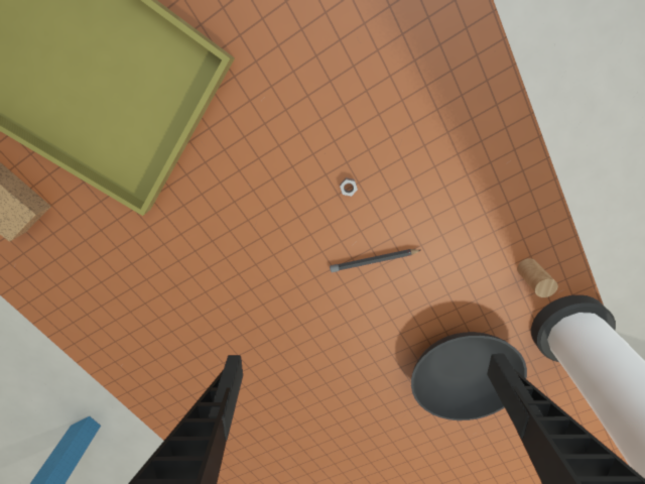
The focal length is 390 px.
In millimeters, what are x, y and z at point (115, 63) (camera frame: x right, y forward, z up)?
(-192, 363, 166)

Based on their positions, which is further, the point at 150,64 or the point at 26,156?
the point at 26,156

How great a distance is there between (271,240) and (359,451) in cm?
37.1

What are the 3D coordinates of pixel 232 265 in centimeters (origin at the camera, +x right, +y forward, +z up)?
(-10.5, 45.8, -2.8)

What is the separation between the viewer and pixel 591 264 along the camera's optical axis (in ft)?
4.927

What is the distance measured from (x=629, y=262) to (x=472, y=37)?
156.6 cm

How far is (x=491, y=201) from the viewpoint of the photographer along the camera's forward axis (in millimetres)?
417

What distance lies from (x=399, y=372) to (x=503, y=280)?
0.181 metres

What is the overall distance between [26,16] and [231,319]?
1.187 feet

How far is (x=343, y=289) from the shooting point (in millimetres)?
469

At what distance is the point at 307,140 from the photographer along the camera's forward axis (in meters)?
0.393

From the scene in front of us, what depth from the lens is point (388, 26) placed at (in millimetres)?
348

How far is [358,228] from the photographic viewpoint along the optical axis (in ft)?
1.424

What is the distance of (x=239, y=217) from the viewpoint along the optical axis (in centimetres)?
43.1

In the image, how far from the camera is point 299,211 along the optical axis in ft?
1.400

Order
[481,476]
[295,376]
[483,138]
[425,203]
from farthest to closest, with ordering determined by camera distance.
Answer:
1. [481,476]
2. [295,376]
3. [425,203]
4. [483,138]

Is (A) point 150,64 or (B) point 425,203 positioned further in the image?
(B) point 425,203
